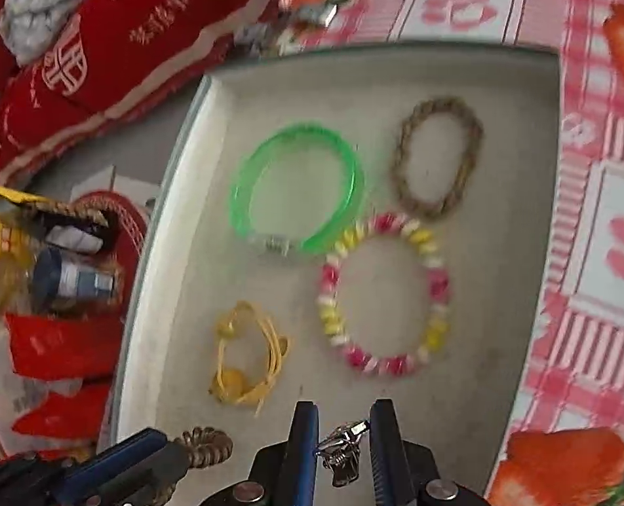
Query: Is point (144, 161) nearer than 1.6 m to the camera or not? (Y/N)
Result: Y
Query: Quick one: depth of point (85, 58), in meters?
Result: 0.989
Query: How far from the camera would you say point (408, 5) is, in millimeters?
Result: 223
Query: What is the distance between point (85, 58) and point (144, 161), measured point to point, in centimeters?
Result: 42.1
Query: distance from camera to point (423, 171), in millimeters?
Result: 184
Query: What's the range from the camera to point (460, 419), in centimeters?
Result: 14.9
